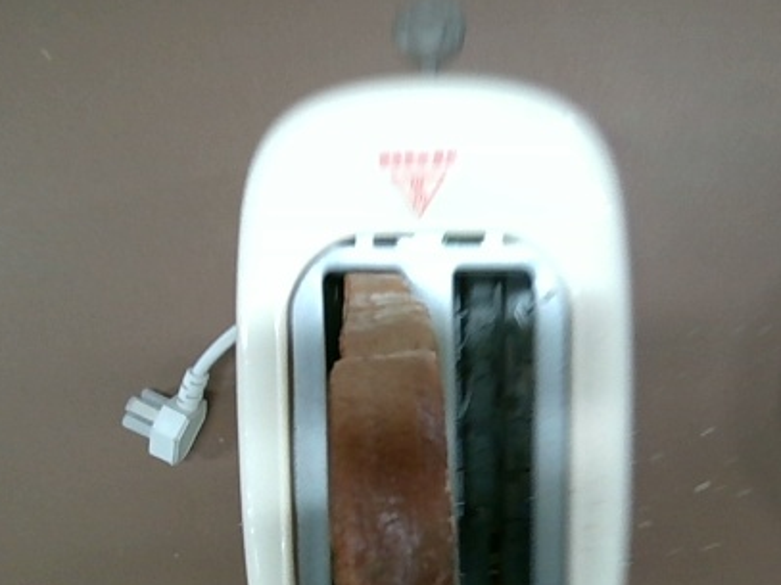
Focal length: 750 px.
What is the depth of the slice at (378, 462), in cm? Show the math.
Real span ≈ 1.8 cm
Opposite edges: (331, 465), (446, 458)
Span in pixels = √((446 − 331)² + (465 − 458)²) = 115 px
Depth = focal length × real span ÷ span in pixels = 750 × 1.8 ÷ 115 = 11.7 cm
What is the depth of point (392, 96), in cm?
23.0
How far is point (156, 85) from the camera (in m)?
0.391
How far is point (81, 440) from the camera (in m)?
0.407
